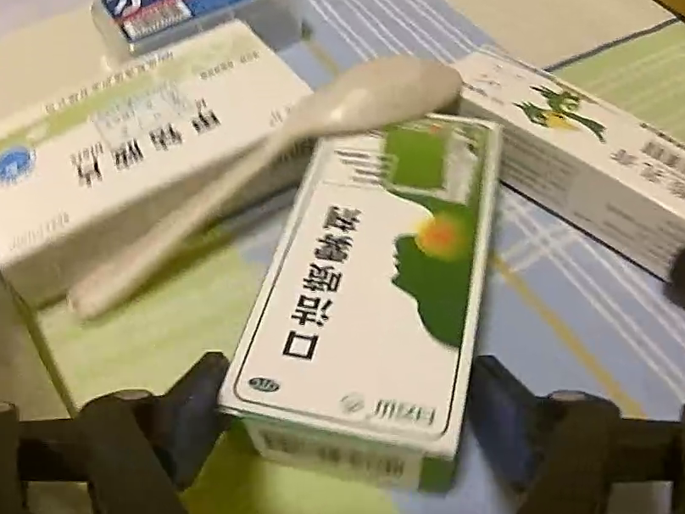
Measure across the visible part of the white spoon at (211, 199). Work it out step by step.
Real size ≈ 13.7 cm
Edges: (80, 279), (439, 62)
Size in the image = sqrt((439 - 80)^2 + (279 - 62)^2) = 419 px
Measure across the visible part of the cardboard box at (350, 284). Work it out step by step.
Real size ≈ 5.1 cm
Edges: (270, 267), (478, 312)
Size in the image = sqrt((478 - 270)^2 + (312 - 267)^2) = 213 px
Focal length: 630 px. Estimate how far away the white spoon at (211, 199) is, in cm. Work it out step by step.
Distance = focal length * real size / size in the image = 630 * 13.7 / 419 = 20.6 cm
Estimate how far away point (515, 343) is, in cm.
17.7
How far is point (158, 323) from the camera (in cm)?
18.4
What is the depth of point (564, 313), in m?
0.183
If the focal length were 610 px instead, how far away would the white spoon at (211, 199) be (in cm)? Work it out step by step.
Distance = focal length * real size / size in the image = 610 * 13.7 / 419 = 19.9 cm
